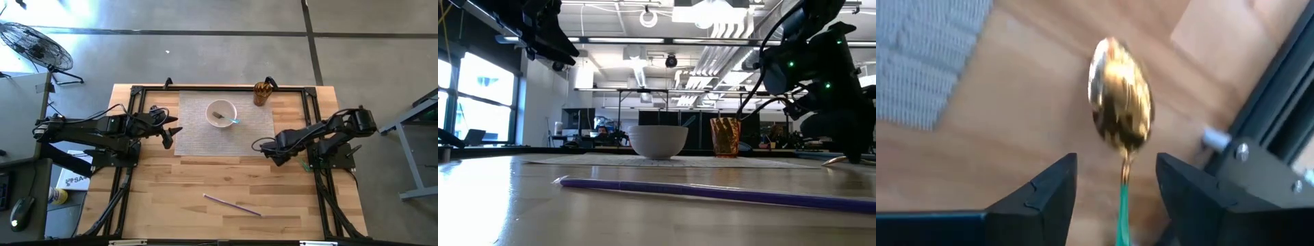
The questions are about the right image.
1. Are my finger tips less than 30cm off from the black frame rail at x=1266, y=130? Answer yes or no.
Yes
